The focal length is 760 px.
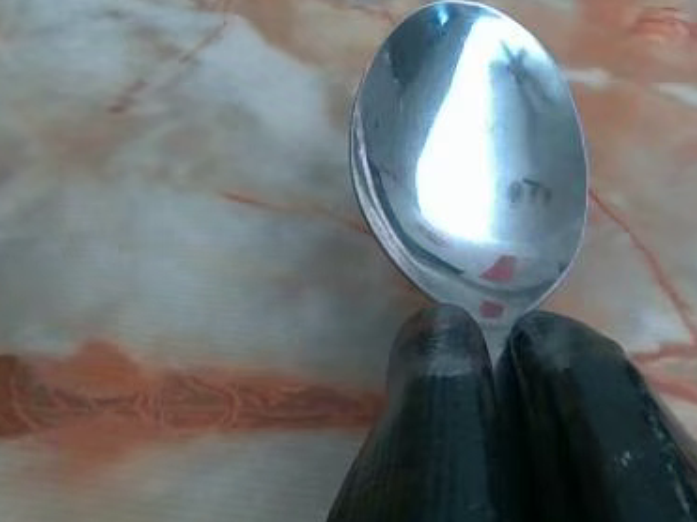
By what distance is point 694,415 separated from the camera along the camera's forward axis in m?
0.106

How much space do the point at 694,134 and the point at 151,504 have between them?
12.1 cm

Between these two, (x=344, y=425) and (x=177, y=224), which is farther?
(x=177, y=224)

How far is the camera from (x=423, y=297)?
125 mm

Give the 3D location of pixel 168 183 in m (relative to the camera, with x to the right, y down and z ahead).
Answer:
(-0.033, -0.014, 0.146)

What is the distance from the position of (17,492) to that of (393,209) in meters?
0.071

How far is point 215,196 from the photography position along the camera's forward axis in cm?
14.2

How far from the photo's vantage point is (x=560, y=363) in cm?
8.7

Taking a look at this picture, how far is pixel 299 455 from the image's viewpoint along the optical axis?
0.107 meters

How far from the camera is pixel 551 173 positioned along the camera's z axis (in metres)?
0.132

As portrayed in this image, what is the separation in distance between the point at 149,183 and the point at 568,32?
10.2 centimetres

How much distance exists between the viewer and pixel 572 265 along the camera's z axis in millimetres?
121

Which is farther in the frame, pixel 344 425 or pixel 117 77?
pixel 117 77

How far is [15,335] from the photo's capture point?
124 millimetres

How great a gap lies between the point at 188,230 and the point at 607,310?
7.4 cm

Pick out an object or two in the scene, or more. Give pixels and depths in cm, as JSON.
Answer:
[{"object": "shiny metal spoon", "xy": [470, 154], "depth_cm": 13.0}]

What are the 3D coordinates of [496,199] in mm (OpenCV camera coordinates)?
(26, -10, 129)

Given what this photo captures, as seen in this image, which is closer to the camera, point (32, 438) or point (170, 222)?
point (32, 438)
